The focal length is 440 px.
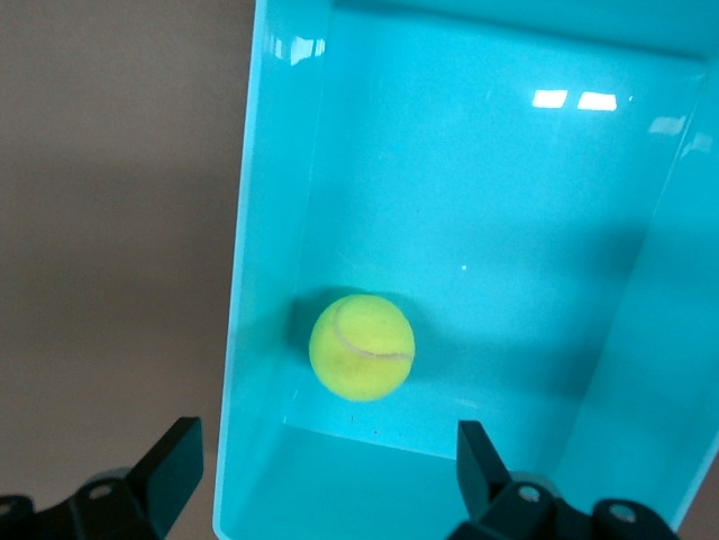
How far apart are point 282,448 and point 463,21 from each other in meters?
0.297

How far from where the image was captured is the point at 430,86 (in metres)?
0.257

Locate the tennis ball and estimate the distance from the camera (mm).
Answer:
(362, 348), 248 mm

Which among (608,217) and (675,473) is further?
(608,217)

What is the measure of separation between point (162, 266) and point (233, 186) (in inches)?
3.07

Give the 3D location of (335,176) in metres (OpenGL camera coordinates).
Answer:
(-0.017, 0.061, -0.276)

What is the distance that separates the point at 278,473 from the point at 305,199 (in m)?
0.180

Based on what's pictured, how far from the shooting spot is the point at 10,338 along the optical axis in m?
0.327

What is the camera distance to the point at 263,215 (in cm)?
20.9

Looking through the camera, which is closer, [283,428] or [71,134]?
[71,134]

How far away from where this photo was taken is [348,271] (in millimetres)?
294

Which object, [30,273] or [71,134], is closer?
[71,134]

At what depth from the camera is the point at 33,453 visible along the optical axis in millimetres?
356

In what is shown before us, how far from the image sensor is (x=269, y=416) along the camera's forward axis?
0.977 ft

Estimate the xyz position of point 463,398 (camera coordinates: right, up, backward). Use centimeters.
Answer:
(7.4, -9.3, -31.6)

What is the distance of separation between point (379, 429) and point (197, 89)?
26.5cm

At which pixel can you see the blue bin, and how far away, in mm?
(253, 339), 234 mm

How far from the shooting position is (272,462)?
0.958ft

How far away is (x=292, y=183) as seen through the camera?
24.4 cm
